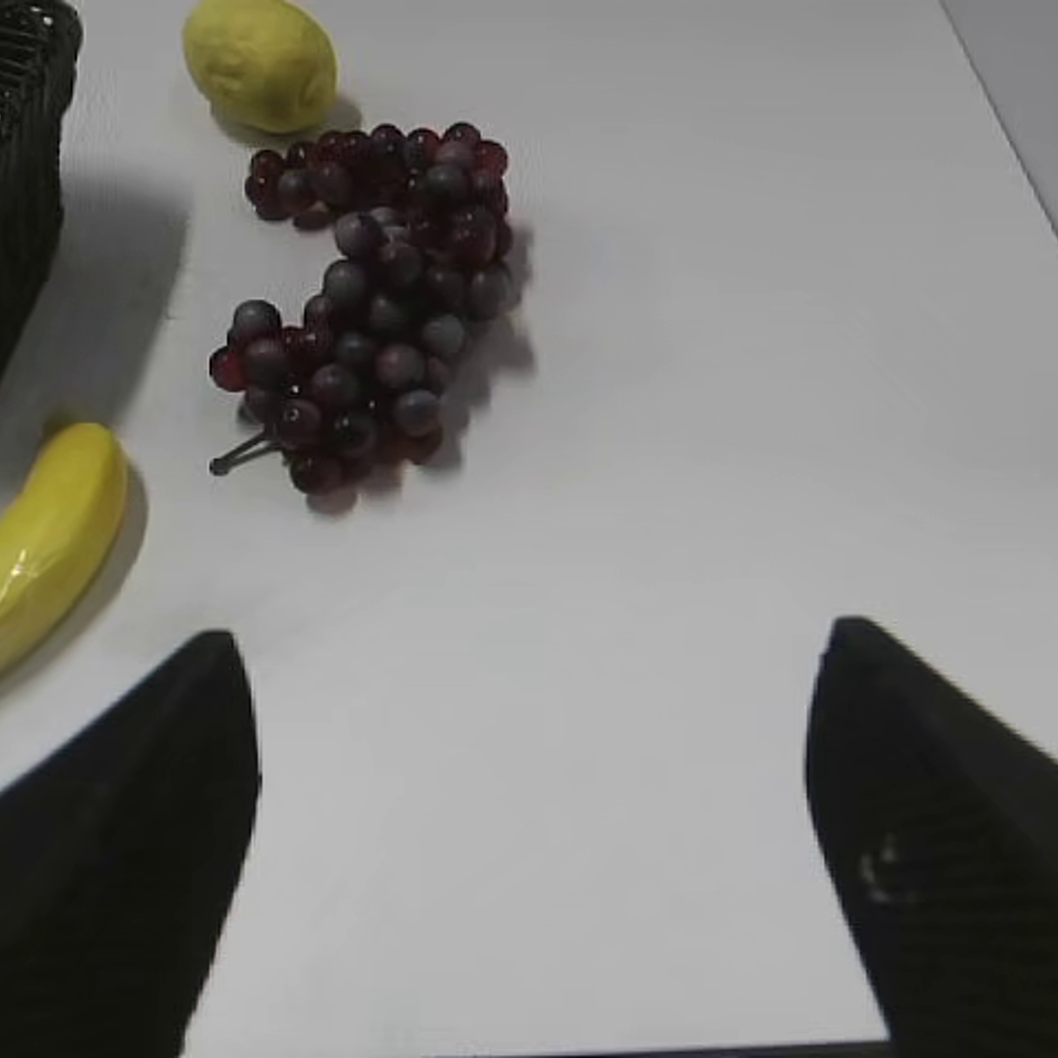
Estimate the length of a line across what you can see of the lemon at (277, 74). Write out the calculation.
True size ≈ 6.5 cm
Edge pixels: (190, 74), (338, 74)
Size in pixels = 338 - 190 = 148 px
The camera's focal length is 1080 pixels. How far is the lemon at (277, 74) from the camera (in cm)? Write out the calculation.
Depth = focal length × true size / size in pixels = 1080 × 6.5 / 148 = 47.4 cm
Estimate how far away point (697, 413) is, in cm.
42.1
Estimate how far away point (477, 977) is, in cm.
30.3
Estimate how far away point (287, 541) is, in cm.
38.6
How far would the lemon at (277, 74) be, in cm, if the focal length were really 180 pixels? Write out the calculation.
Depth = focal length × true size / size in pixels = 180 × 6.5 / 148 = 7.9 cm
